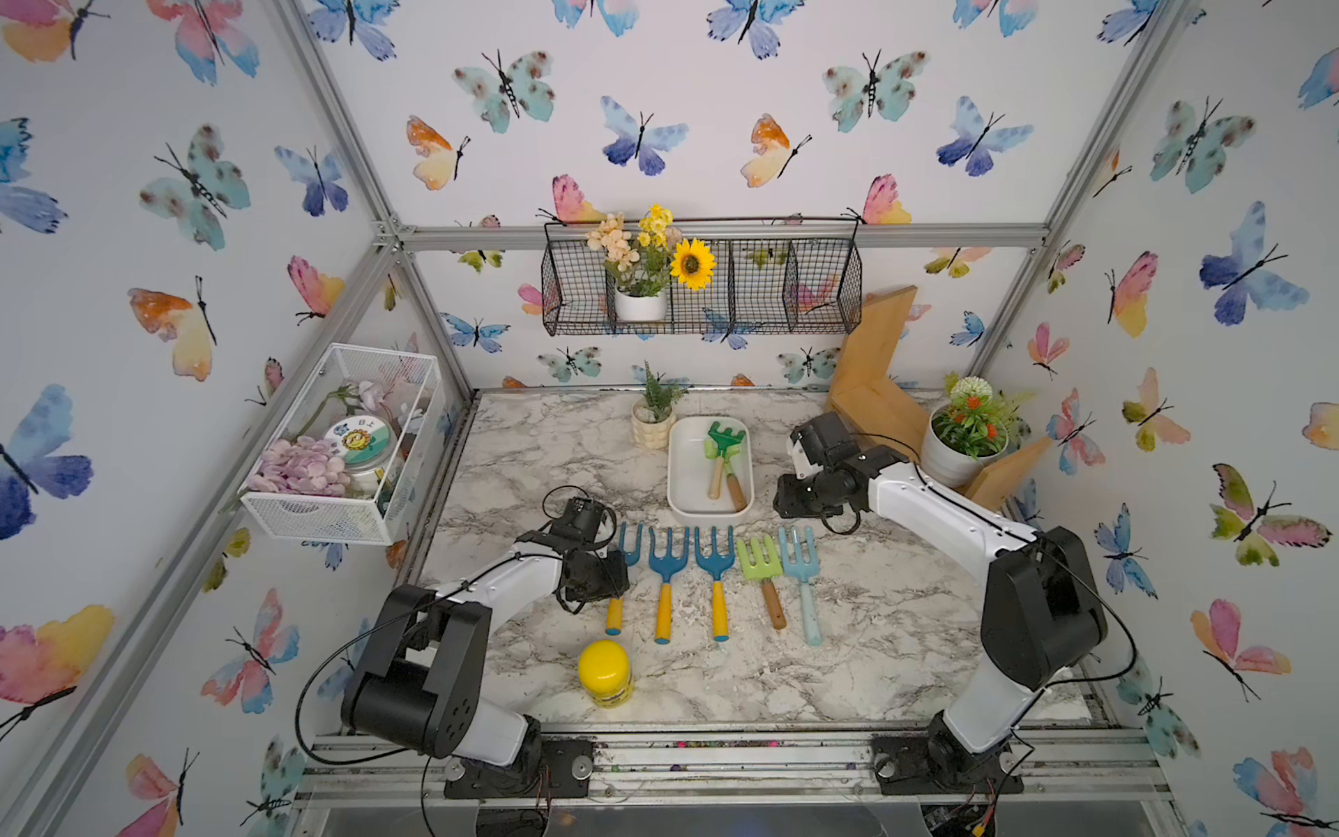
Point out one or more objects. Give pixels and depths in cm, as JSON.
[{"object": "small potted green plant", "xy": [653, 416], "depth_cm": 112.2}, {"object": "white pot red flowers", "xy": [974, 423], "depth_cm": 83.7}, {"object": "white pot with flowers", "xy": [641, 264], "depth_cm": 88.0}]
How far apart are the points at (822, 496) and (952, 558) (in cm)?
22.4
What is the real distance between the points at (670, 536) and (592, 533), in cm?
24.9
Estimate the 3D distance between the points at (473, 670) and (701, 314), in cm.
83.7
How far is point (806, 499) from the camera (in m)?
0.793
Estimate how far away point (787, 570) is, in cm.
94.6
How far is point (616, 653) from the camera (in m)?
0.753
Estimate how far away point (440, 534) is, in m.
0.997
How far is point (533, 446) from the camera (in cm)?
113.7
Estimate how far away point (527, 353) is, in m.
1.197
